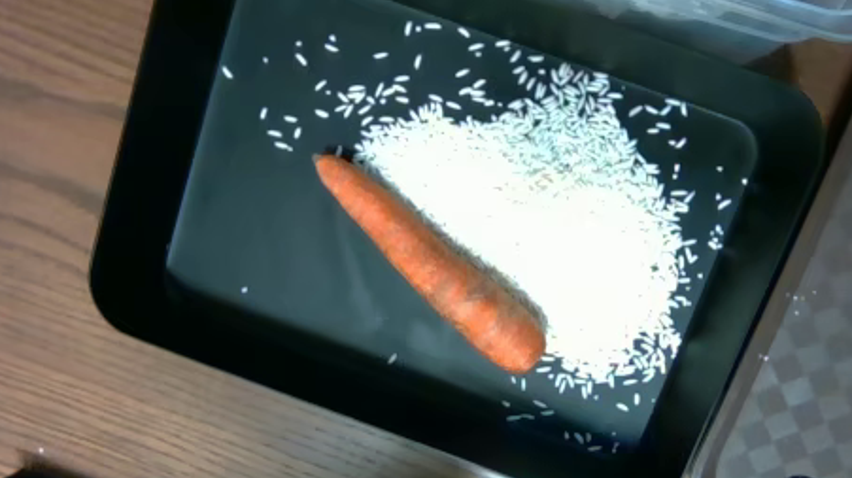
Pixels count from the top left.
The estimated width of the orange carrot is 2.4 centimeters.
The camera sees the orange carrot at a depth of 27.1 centimeters.
The longest side of the orange carrot is approximately 13.5 centimeters.
The Euclidean distance from the flat black tray @ (203, 239) to the orange carrot @ (435, 265) measures 12.0 centimeters.
In camera coordinates, the flat black tray has a depth of 30.0 centimeters.
